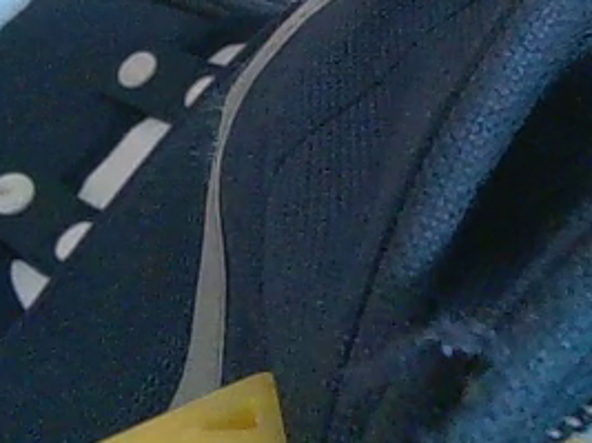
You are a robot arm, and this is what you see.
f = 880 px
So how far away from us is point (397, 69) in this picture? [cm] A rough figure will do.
9 centimetres
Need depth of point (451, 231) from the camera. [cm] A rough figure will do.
7 centimetres
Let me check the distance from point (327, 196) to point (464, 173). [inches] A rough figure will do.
1 inch
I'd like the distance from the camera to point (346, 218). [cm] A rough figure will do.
9 centimetres
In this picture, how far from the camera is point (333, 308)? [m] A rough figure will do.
0.08 metres
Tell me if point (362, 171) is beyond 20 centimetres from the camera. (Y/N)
N
